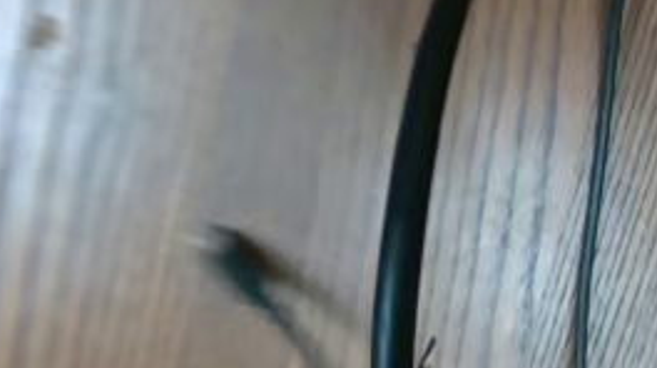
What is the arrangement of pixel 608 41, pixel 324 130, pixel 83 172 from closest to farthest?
pixel 608 41 → pixel 324 130 → pixel 83 172

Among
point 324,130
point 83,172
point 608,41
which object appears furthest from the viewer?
point 83,172

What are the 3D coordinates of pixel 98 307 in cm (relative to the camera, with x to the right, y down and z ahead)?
(-8.5, 4.5, 31.1)

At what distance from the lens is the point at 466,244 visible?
0.28m

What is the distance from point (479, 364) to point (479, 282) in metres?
0.03

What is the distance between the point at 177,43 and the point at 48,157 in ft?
0.21

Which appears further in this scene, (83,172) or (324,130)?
(83,172)

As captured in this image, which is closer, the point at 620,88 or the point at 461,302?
the point at 620,88

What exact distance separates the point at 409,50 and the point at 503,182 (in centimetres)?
5.5

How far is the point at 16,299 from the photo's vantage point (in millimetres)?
317

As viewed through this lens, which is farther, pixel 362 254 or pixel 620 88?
pixel 362 254

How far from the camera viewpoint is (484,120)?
0.27 meters

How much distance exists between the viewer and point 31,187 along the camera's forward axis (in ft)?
0.99

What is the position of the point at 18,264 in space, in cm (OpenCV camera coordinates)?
(-11.4, 3.0, 31.3)

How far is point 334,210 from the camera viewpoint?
0.932ft

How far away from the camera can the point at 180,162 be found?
29.0 centimetres

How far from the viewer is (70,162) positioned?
0.30 metres

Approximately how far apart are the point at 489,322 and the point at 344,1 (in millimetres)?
122

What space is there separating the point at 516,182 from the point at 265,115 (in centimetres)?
8.9

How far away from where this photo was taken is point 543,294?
0.28 metres

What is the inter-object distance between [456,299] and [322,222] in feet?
0.18

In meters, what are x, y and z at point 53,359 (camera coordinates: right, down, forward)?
(-0.103, 0.066, 0.321)

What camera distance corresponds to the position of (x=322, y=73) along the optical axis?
0.27 m
